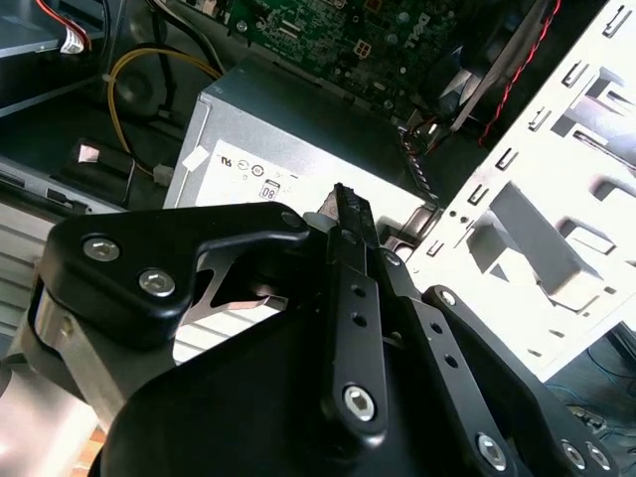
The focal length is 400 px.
Please tell me the depth of the point at (361, 110) as seen from the camera.
A. 33.4 centimetres
B. 133.9 centimetres
C. 267.9 centimetres
D. 66.9 centimetres
-> A
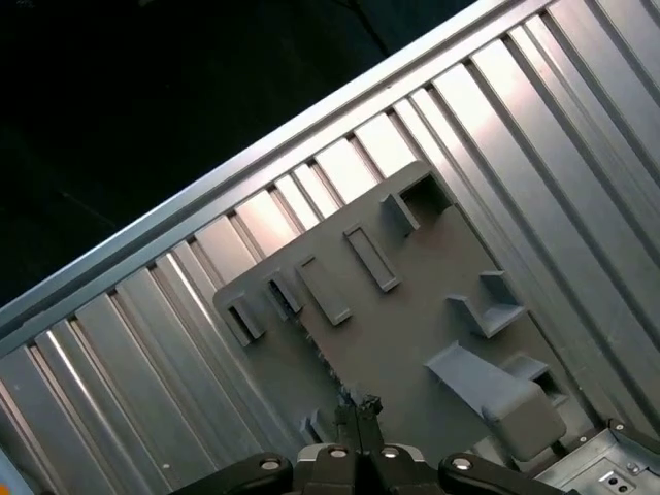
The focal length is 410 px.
Please tell me the depth of the point at (206, 158) as seen from the camera.
A. 187.9 centimetres
B. 113.9 centimetres
-> B
